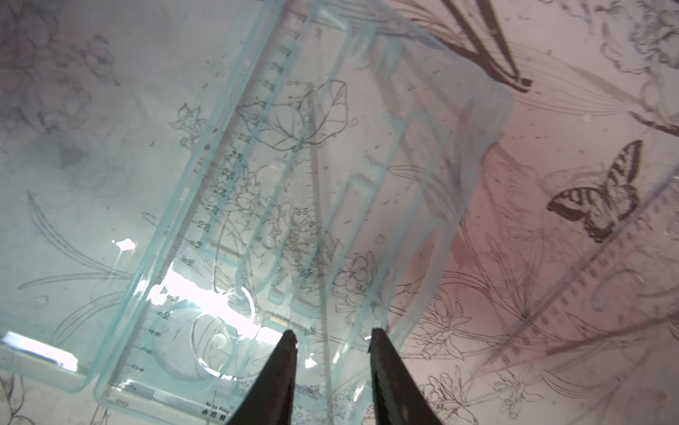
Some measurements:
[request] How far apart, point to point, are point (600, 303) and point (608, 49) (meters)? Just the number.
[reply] 0.175
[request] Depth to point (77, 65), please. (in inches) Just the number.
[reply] 5.0
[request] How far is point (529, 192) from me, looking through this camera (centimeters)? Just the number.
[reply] 16.9
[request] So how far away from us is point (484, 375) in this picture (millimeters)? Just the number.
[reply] 171
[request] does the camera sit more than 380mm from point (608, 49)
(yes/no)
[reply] no
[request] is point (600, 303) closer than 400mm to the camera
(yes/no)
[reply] yes
